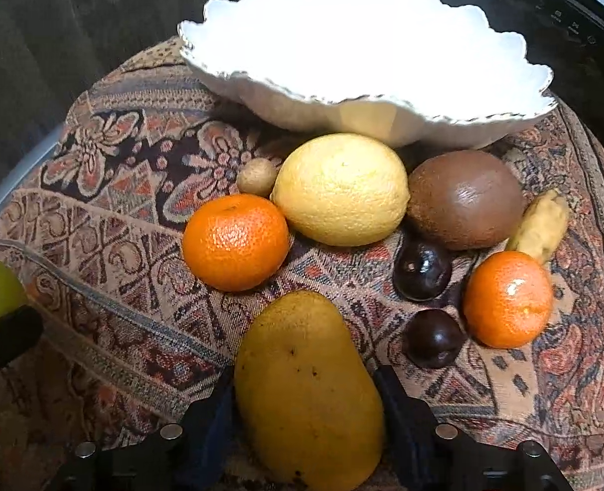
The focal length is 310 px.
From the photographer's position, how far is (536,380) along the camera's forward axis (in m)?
0.107

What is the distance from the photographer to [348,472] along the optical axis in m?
0.072

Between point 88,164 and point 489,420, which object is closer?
point 489,420

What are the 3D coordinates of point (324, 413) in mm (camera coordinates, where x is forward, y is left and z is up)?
(80, -6, -49)

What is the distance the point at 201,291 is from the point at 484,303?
13.0 cm

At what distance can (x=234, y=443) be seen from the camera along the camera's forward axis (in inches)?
3.96

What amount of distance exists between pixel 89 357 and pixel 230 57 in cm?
23.5

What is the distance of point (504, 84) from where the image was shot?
0.191 metres

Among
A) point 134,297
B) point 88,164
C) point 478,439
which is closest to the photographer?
point 478,439

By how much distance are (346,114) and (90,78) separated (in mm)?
429

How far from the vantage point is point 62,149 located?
21.3cm

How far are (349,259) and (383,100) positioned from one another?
0.256 ft

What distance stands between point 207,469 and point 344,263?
112 millimetres

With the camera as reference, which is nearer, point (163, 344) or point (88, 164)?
point (163, 344)

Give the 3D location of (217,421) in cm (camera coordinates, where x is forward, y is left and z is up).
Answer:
(7.6, 2.5, -5.0)

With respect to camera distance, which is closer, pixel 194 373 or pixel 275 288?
pixel 194 373

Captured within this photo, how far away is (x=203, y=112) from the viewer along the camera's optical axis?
215 millimetres

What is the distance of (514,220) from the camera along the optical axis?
12.6cm

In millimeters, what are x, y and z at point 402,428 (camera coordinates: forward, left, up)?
(72, -29, -51)

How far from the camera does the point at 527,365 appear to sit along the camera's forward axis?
0.372 ft

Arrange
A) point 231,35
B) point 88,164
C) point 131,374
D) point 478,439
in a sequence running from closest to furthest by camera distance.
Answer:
1. point 478,439
2. point 131,374
3. point 88,164
4. point 231,35

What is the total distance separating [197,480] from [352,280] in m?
0.111

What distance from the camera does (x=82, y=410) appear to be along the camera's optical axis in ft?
0.366
